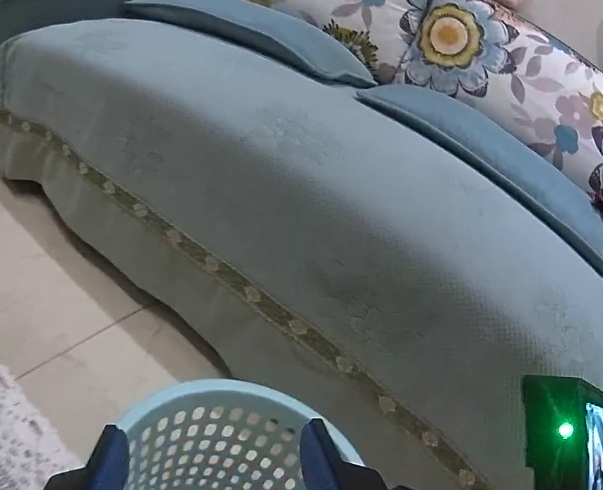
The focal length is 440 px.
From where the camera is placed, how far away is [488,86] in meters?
0.897

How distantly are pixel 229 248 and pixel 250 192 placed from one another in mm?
98

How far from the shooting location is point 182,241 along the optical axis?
0.672 metres

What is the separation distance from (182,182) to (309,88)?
1.026ft

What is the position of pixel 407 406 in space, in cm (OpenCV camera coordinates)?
(15.1, 21.1, 55.5)

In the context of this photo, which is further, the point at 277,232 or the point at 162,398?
the point at 277,232

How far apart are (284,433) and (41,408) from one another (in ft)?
1.286

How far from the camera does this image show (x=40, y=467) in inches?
5.93

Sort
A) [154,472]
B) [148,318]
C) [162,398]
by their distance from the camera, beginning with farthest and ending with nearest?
1. [148,318]
2. [154,472]
3. [162,398]

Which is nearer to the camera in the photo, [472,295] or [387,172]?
[472,295]

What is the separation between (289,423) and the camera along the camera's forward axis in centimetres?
43.3

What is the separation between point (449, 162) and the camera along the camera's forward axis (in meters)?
0.732

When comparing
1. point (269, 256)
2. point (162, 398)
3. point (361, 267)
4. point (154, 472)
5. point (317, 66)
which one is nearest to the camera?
point (162, 398)

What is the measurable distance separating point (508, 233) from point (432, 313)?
0.717 feet

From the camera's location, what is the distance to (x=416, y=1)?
3.184ft

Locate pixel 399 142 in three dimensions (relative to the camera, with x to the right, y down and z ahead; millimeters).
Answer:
(169, -174, 712)

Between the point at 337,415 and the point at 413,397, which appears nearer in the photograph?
the point at 413,397

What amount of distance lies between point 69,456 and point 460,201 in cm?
59.3

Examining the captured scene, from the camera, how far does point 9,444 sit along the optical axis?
15.1 centimetres

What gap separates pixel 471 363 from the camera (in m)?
0.490

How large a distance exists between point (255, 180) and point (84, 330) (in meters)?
0.416

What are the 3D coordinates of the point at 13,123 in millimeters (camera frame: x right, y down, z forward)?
(-650, -322, 837)

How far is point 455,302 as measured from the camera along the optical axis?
48.2cm
